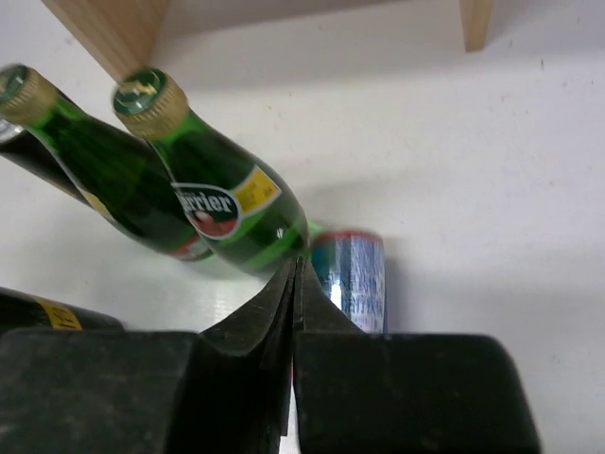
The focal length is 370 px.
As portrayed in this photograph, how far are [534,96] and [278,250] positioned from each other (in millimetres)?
259

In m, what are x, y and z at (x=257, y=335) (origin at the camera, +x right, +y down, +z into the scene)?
(-0.011, 0.023, 0.077)

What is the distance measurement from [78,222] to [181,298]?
15.7 centimetres

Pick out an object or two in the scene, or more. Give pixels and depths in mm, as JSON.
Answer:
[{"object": "blue can", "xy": [352, 278], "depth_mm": 219}, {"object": "Perrier bottle", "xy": [226, 204], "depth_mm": 197}]

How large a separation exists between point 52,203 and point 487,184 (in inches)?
17.11

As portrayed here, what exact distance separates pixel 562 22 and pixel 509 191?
0.187 metres

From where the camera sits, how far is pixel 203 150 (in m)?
0.175

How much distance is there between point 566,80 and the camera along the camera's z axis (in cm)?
31.5

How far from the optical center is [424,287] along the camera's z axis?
27.4 centimetres

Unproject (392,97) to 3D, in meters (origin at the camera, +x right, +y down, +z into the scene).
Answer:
(0.078, -0.120, 0.351)

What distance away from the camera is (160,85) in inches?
5.93

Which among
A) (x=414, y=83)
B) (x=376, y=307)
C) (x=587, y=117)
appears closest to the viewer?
(x=376, y=307)

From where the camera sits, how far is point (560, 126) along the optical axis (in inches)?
11.82

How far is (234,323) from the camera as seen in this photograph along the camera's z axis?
0.084 meters

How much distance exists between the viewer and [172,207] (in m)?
0.256

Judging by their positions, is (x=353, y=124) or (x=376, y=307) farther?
(x=353, y=124)

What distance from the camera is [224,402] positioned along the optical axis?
0.048m
